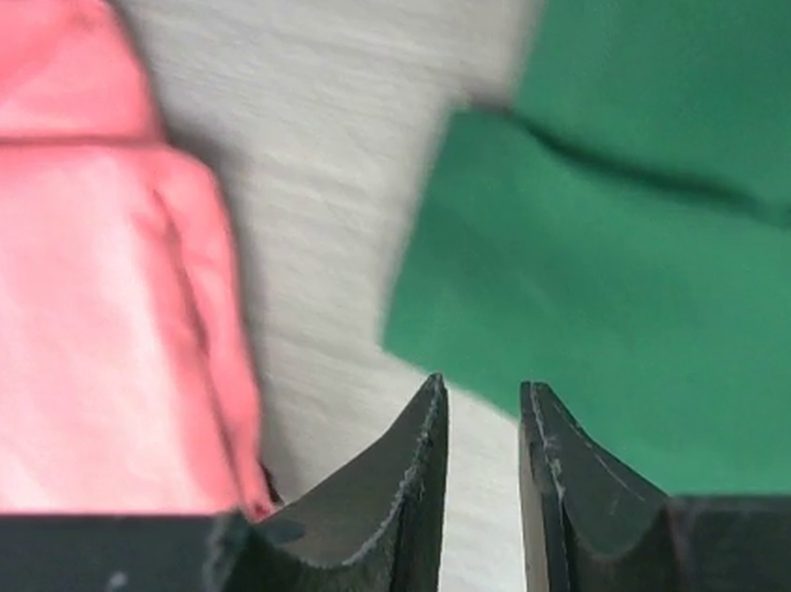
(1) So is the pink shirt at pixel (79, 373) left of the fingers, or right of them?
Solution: Left.
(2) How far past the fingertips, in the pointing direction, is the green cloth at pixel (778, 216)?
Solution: Approx. 7.6 centimetres.
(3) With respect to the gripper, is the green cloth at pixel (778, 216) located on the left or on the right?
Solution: Right.
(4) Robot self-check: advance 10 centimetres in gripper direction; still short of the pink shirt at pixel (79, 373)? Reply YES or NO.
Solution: NO.
